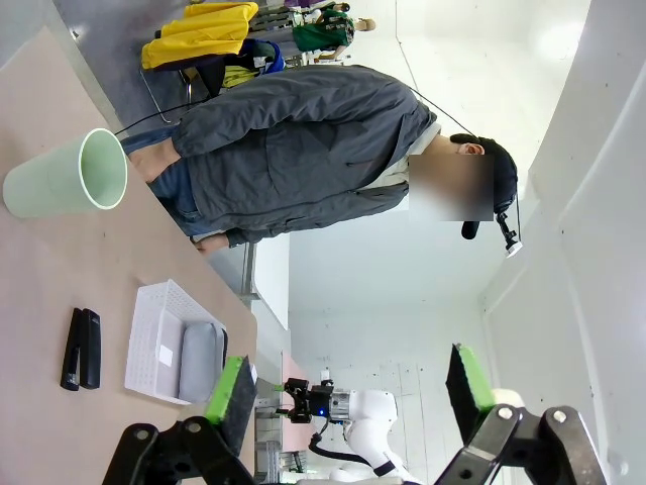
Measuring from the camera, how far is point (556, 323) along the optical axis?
207.3 cm

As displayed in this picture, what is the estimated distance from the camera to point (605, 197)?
1.534 m

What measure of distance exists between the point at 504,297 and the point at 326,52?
2.944 metres

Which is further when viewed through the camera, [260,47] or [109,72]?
[260,47]

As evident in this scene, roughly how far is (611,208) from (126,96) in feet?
8.907

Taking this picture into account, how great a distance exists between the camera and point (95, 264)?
510mm

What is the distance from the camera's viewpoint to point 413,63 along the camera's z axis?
372.2 centimetres

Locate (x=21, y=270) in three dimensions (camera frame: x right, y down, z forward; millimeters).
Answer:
(-385, 27, 353)

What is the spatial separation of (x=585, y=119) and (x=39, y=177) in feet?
7.524

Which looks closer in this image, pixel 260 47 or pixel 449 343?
pixel 260 47

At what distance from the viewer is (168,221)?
771 millimetres

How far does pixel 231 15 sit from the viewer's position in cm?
170.2

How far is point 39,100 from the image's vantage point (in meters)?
0.378

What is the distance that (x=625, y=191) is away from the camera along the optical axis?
136.2 centimetres

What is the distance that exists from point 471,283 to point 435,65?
243.4cm

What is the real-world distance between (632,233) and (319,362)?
2.944 metres

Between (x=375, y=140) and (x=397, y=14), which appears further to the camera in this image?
(x=397, y=14)

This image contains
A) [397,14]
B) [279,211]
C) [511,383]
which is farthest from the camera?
[397,14]

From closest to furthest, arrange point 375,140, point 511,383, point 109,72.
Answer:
1. point 375,140
2. point 109,72
3. point 511,383

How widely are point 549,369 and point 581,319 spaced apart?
0.540 metres

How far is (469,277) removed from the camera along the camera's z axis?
3119 millimetres

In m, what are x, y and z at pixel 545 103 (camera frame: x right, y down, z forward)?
(2.346, -1.533, 3.161)

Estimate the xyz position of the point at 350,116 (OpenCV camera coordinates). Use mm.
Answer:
(62, -303, 802)
